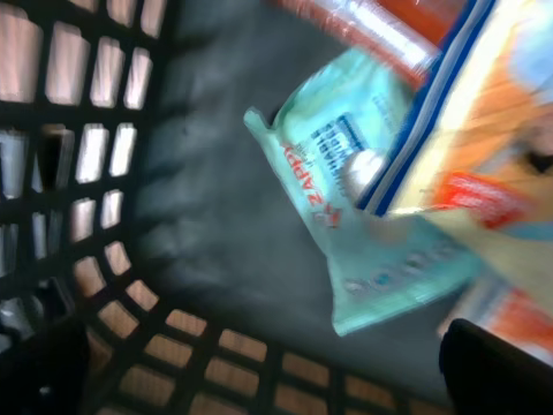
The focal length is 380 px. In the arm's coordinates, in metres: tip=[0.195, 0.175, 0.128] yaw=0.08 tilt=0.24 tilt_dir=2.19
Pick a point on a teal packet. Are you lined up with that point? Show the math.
Teal packet: at (340, 119)
Where the gripper would land: (285, 219)
Error right in the picture ≈ 0.024 m
Error up in the picture ≈ 0.053 m
Picture right, in the arm's axes = (cos(yaw), sin(yaw)) = (cos(0.08), sin(0.08)) = (0.997, 0.080)
Picture up, in the arm's axes = (-sin(yaw), cos(yaw)) = (-0.080, 0.997)
Move = error right * picture right + error up * picture up = 0.024 * (0.997, 0.080) + 0.053 * (-0.080, 0.997) = (0.020, 0.055) m
Goal = tip + move = (0.195, 0.175) + (0.020, 0.055) = (0.215, 0.230) m
Distance to move = sqrt(0.020^2 + 0.055^2) = 0.059 m
Lined up (within 0.02 m)? 0.059 >= 0.02, so no
